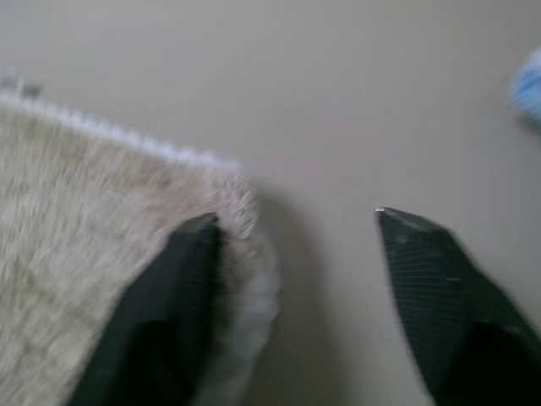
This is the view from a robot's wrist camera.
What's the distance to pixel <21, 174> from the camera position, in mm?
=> Roughly 112 mm
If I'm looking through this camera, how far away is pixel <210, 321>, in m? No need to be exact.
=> Roughly 0.08 m
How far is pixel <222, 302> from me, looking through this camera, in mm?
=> Roughly 89 mm
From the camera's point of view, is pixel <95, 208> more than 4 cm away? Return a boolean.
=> True
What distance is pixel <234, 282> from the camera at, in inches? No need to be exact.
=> Roughly 4 in
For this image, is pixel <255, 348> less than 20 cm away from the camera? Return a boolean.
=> True
